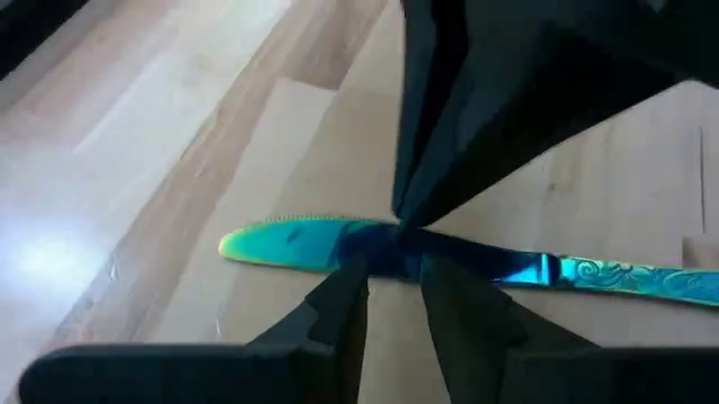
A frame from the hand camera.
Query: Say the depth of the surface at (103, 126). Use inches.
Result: 6.2 in
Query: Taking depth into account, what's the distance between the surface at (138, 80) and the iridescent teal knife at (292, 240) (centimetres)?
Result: 11.6 cm
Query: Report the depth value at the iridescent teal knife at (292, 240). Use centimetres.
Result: 12.8 cm
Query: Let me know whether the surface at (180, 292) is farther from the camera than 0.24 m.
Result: Nope
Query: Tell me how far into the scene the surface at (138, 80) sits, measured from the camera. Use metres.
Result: 0.170 m
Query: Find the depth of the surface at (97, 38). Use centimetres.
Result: 18.4 cm
